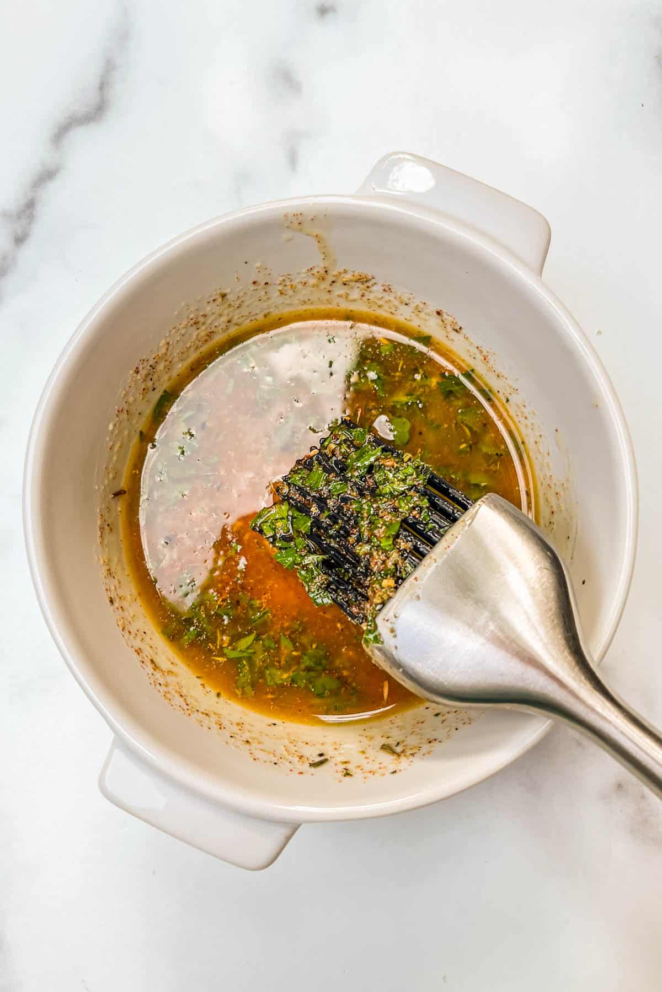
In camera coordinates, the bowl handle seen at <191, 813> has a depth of 27.1 cm.
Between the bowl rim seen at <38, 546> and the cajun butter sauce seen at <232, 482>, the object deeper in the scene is the cajun butter sauce.
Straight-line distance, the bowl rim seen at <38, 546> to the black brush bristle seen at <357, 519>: 7.5 cm.
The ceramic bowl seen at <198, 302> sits 29.7 cm from the camera.
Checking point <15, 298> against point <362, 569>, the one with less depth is point <362, 569>.
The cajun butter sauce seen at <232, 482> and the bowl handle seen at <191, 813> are 8.8 cm apart.
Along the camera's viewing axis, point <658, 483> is 31.6 cm out.
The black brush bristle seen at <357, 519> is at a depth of 28.6 cm.
